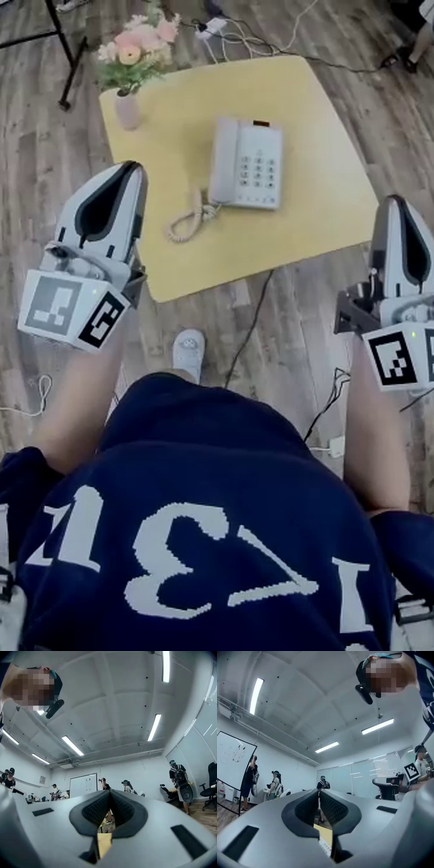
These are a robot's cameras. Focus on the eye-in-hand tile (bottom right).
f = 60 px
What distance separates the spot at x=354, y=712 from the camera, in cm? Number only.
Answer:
222.9
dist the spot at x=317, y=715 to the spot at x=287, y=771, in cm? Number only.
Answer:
306.0
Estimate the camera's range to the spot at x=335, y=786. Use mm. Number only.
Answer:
3224
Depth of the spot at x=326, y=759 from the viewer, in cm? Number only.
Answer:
432.4
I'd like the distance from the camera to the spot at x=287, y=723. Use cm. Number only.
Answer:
261.7
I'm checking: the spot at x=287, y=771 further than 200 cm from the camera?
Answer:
yes
